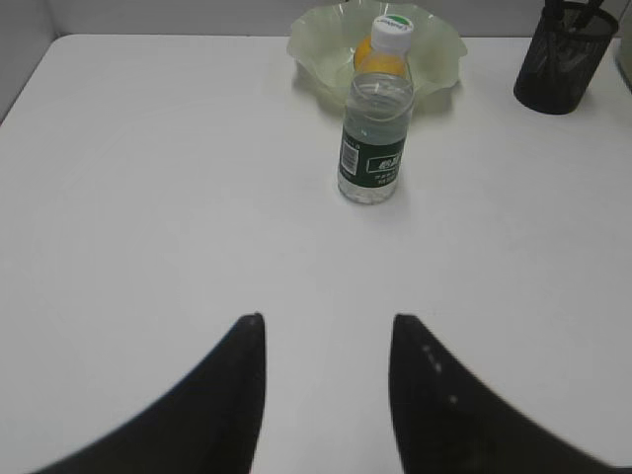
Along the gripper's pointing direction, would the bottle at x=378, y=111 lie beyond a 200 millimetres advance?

yes

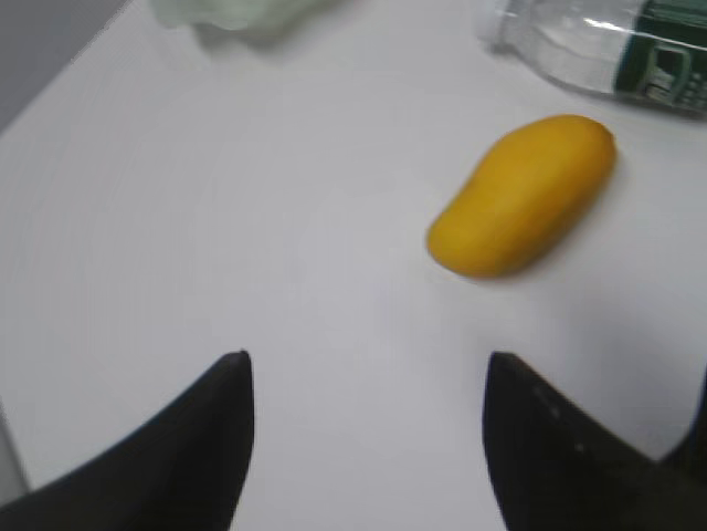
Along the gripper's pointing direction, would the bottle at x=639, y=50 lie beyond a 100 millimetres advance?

yes

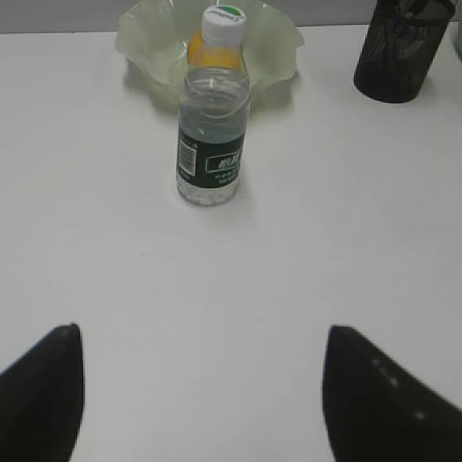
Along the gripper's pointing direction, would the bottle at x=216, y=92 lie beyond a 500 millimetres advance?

no

